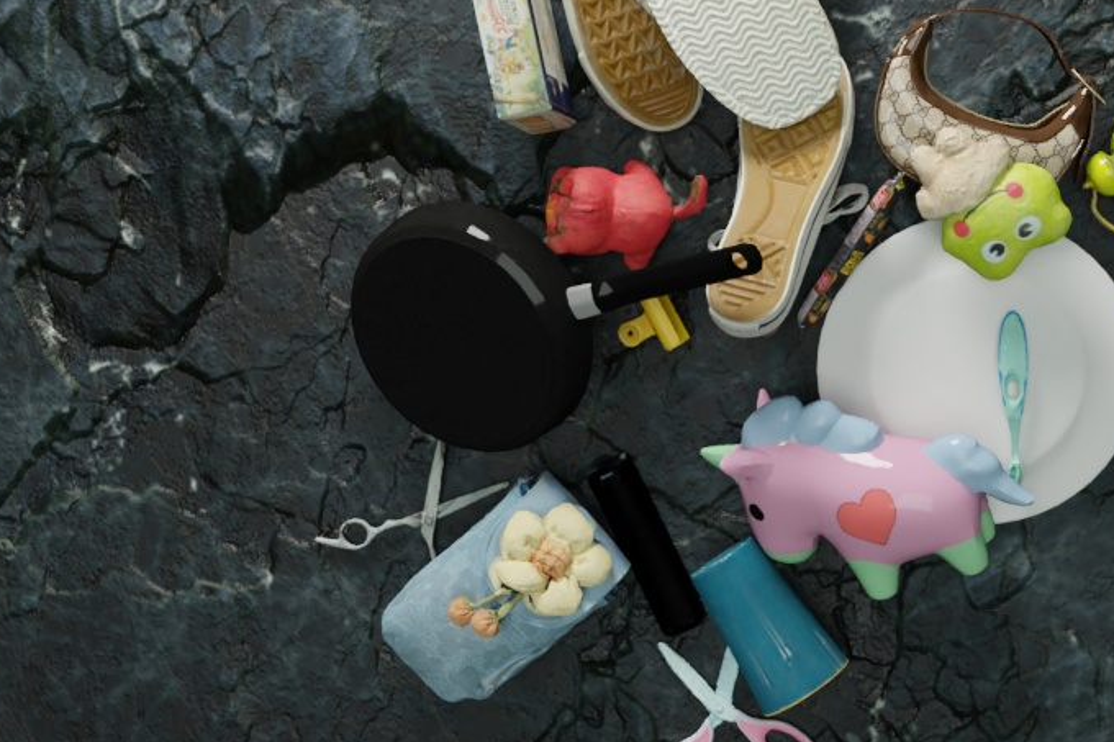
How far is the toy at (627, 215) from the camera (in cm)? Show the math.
Edge pixels: (545, 205), (705, 205)
Real size parallel to the image plane: about 12.3 cm
Size in the image = 705 - 545 = 160 px
Focal length: about 1500 px
Distance from the camera = focal length * real size / size in the image = 1500 * 12.3 / 160 = 115.3 cm
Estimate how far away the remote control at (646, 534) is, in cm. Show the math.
Edge pixels: (602, 457), (688, 632)
Real size parallel to the image plane: about 15.6 cm
Size in the image = sqrt((688 - 602)^2 + (632 - 457)^2) = 195 px
Distance from the camera = focal length * real size / size in the image = 1500 * 15.6 / 195 = 120.0 cm
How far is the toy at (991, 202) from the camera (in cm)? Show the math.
Edge pixels: (938, 131), (1026, 256)
Real size parallel to the image plane: about 11.0 cm
Size in the image = sqrt((1026 - 938)^2 + (256 - 131)^2) = 153 px
Distance from the camera = focal length * real size / size in the image = 1500 * 11.0 / 153 = 107.8 cm
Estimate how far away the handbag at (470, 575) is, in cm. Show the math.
Edge pixels: (420, 679), (596, 521)
Real size parallel to the image plane: about 18.5 cm
Size in the image = sqrt((596 - 420)^2 + (679 - 521)^2) = 237 px
Distance from the camera = focal length * real size / size in the image = 1500 * 18.5 / 237 = 117.1 cm
